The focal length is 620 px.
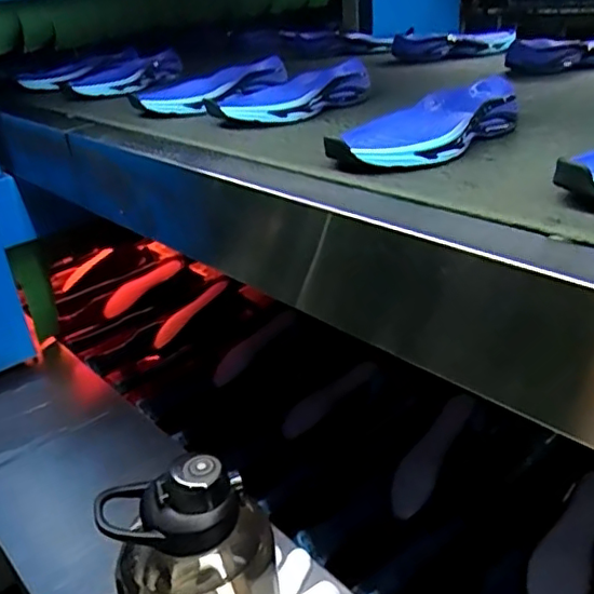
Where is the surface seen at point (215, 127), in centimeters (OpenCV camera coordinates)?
(-9.3, -19.2, 71.0)

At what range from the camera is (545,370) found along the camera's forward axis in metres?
0.86

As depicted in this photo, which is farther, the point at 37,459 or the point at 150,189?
the point at 37,459

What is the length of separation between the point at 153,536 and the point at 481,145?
42.2 centimetres

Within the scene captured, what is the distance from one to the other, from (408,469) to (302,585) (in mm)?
236

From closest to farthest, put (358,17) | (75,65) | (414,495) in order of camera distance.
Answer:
1. (414,495)
2. (75,65)
3. (358,17)

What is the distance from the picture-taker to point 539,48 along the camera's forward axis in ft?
2.86

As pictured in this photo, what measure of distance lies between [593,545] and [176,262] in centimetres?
100.0

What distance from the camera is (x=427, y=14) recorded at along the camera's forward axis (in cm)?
142.7

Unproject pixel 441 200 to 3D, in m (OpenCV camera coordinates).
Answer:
(0.102, -0.068, 0.442)

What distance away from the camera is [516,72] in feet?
2.95

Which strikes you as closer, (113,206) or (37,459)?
(113,206)

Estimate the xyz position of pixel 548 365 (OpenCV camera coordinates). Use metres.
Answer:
(0.347, 0.095, 0.863)

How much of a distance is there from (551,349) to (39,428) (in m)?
0.73

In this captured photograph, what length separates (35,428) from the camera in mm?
910

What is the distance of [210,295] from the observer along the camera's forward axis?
1257 mm

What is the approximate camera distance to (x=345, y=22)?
4.772 ft

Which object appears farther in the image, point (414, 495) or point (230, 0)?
point (230, 0)

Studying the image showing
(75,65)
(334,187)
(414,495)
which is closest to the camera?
(334,187)

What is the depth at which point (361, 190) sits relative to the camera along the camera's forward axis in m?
0.47

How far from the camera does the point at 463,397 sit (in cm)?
85.6

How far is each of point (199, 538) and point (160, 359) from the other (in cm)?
75.3

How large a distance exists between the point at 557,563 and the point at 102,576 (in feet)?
1.60
